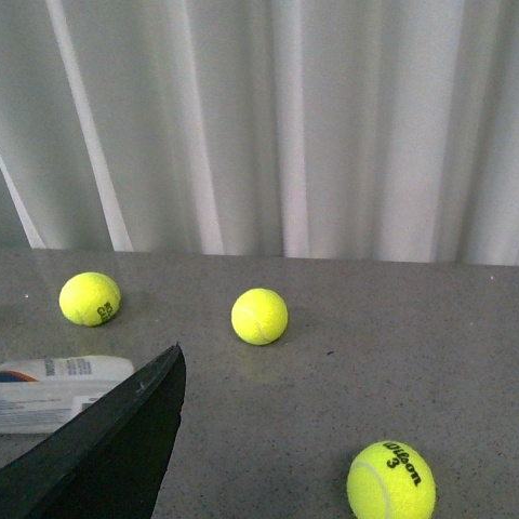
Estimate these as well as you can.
**Could you work out how far sideways the hand needs to shift to line up with the ball at pixel (x=390, y=483)? [cm] Number only. Use signs: + is left.**
-4.0

**What's the approach distance from the fingertips to the ball at pixel (x=390, y=483)? [cm] Number only.**
11.0

**Work out whether, in its camera frame, the gripper shifts up or down to point straight at the ball at pixel (x=390, y=483).**
down

